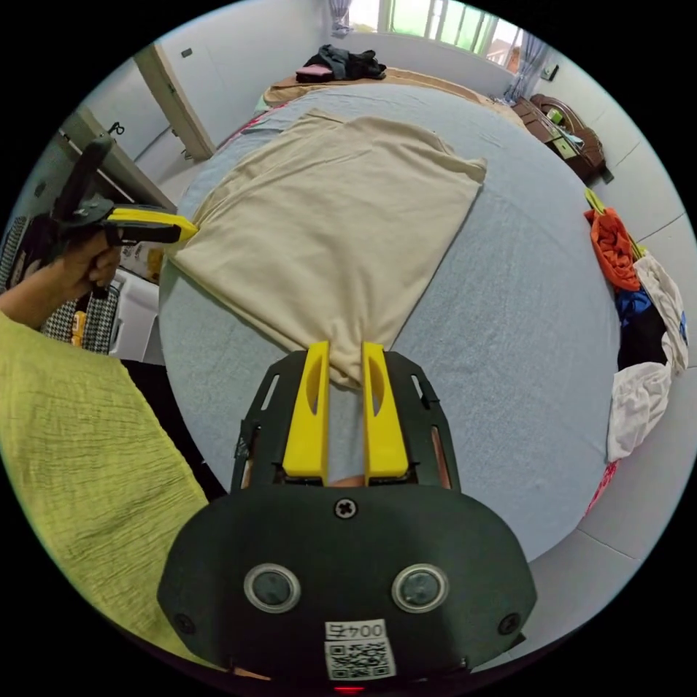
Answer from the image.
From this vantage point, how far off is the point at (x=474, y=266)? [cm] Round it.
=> That's 31 cm.
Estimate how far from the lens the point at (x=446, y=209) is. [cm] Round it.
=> Somewhere near 30 cm.
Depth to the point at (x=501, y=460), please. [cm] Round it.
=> It's about 26 cm away.
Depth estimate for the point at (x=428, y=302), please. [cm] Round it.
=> 30 cm.
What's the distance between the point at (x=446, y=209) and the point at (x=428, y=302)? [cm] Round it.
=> It comes to 19 cm.
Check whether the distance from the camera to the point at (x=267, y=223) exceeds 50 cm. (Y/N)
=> N
